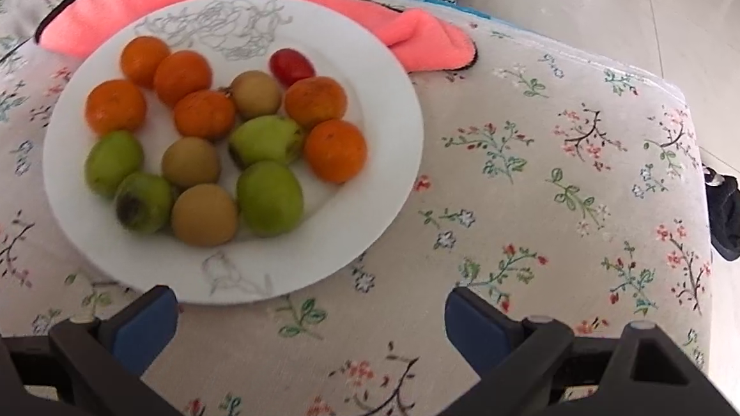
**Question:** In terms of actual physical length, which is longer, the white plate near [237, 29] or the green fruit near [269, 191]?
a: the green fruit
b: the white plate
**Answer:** b

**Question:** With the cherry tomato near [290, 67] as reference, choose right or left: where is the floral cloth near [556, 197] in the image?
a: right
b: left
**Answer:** a

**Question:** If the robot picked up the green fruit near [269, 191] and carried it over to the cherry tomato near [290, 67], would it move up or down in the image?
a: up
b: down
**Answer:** a

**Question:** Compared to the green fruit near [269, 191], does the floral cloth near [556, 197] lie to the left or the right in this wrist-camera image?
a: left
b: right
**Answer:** b

